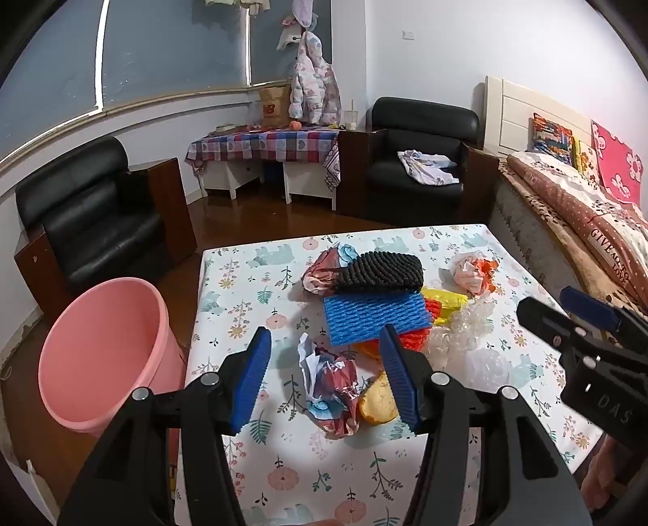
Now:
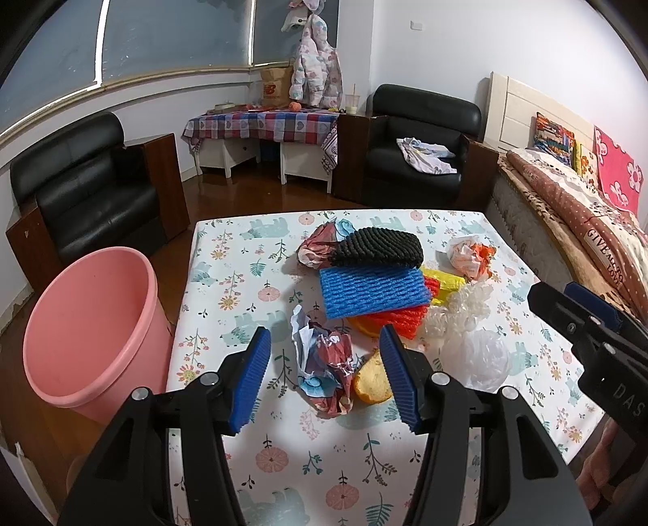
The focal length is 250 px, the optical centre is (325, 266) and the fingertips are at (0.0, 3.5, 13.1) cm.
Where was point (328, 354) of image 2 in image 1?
[334, 379]
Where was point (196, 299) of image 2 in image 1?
[206, 328]
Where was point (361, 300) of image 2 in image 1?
[363, 327]
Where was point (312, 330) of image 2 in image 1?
[318, 357]
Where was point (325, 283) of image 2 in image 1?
[329, 312]
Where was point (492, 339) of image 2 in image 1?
[492, 358]
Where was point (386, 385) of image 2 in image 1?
[391, 405]
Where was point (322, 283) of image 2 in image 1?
[326, 311]
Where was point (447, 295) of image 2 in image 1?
[449, 314]
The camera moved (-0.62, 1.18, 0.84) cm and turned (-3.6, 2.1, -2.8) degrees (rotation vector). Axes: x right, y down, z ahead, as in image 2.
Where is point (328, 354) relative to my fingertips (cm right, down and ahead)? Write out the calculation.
Match in image 1: (334, 379)
Lens distortion: small
With the camera's turn undone = (334, 379) rotated by (3.6, -2.1, 2.8) degrees = (320, 361)
Parallax in x = 320 - 328 = -8 px, too small to triangulate
Depth: about 17.9 cm
Right of the camera: about 0.2 cm
Down from the camera: about 6.5 cm
From the fingertips = (right, down, depth) - fingertips = (0.2, 6.5, 17.9) - (0.0, 3.5, 13.1) = (0.2, 3.0, 4.8) cm
If I closed now, would that point be between the fingertips? no
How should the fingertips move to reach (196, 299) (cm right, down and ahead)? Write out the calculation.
Match in image 1: (206, 328)
Lens distortion: too large to triangulate
Depth: about 23.9 cm
Right of the camera: about -13.7 cm
Down from the camera: about 3.5 cm
From the fingertips = (right, down, depth) - fingertips = (-13.7, 3.5, 23.9) - (0.0, 3.5, 13.1) = (-13.7, 0.0, 10.8) cm
If I closed now, would that point be between the fingertips? no
